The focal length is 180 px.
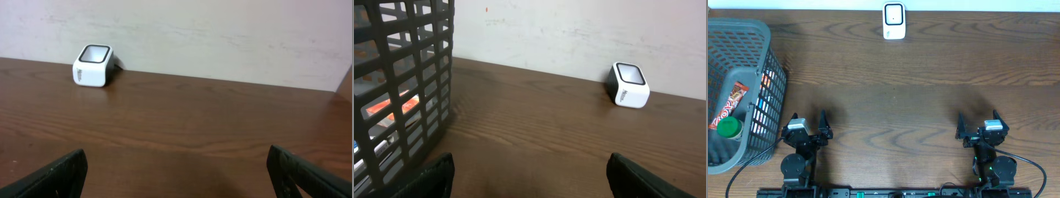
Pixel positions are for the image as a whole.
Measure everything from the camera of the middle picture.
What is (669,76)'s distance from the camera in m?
0.579

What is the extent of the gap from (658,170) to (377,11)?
0.427 meters

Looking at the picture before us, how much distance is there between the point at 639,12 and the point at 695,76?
0.968 ft

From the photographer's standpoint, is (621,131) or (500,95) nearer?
(621,131)

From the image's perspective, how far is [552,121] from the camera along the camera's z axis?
0.388 meters

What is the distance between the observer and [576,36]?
1.788 feet

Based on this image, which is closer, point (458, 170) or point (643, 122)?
point (458, 170)

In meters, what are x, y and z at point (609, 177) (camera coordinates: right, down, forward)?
(0.041, 0.041, 0.094)

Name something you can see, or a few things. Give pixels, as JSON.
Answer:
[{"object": "basket wall", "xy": [409, 82]}]

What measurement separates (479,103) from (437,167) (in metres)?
0.337

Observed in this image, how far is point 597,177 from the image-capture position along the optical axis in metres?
0.284

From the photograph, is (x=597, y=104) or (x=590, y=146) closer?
(x=590, y=146)

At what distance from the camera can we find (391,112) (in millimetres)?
161

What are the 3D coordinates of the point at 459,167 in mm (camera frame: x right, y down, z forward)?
(-108, 101, 265)

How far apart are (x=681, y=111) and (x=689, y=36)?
0.725 feet

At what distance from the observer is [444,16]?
0.213m

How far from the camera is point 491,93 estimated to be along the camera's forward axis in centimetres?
45.0

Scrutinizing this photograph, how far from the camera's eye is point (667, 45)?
532mm
